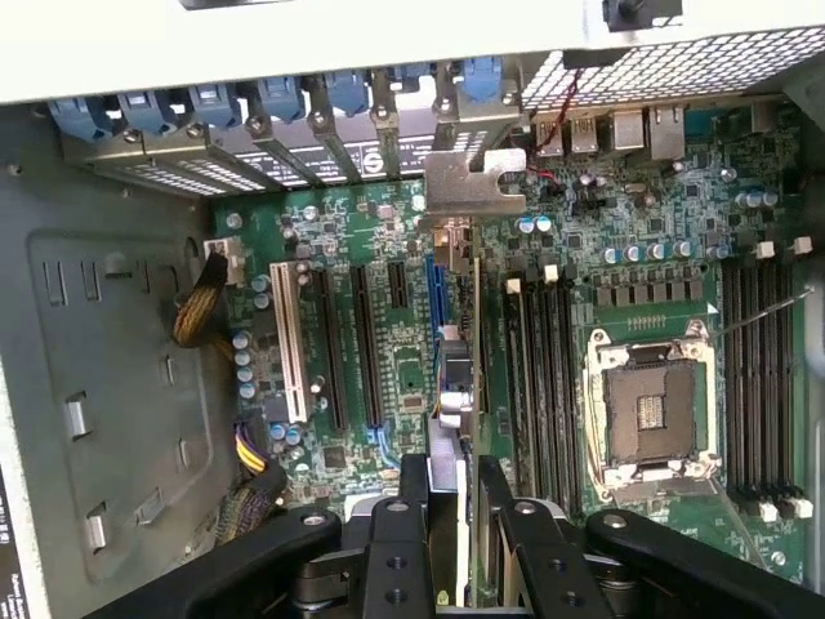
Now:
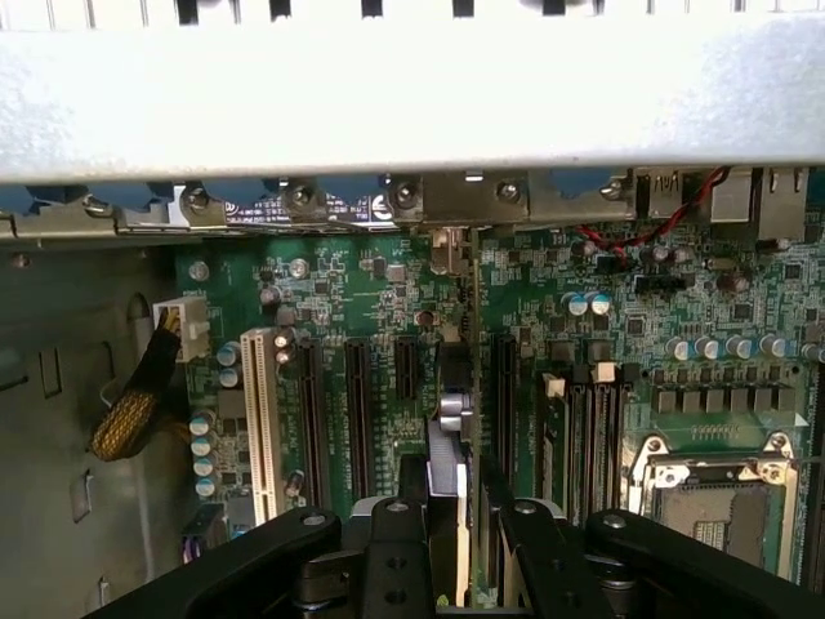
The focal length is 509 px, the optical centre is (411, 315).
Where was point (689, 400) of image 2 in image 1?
[620, 296]
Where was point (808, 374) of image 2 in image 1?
[714, 271]
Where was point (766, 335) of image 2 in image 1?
[677, 242]
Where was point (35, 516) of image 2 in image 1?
[141, 373]
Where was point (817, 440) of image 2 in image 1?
[727, 324]
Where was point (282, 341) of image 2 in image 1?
[302, 267]
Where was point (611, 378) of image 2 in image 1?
[555, 276]
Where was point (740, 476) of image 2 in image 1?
[669, 356]
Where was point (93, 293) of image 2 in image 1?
[164, 228]
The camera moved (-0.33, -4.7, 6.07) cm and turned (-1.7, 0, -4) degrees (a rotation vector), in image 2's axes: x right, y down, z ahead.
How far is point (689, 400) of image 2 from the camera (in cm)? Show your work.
In image 1: (620, 296)
Lens distortion: small
Without the rotation = (620, 296) rotated by (1.7, 0, 4) degrees = (622, 296)
Disparity in y = 296 − 400 = -104 px
Pixels from centre = 296 − 315 = -19 px
Depth = (focal length × move down − pixels from centre × move ahead) / disparity = (509 × (-4.7) − (-19) × 6.07) / (-104) = (-2392.3 − (-115.33)) / (-104) = -2276.97 / (-104) = 21.9 cm
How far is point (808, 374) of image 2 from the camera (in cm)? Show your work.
In image 1: (714, 271)
Lens distortion: small
Without the rotation = (714, 271) rotated by (1.7, 0, 4) degrees = (718, 277)
Disparity in y = 277 − 374 = -97 px
Pixels from centre = 277 − 315 = -38 px
Depth = (focal length × move down − pixels from centre × move ahead) / disparity = (509 × (-4.7) − (-38) × 6.07) / (-97) = (-2392.3 − (-230.66)) / (-97) = -2161.64 / (-97) = 22.3 cm
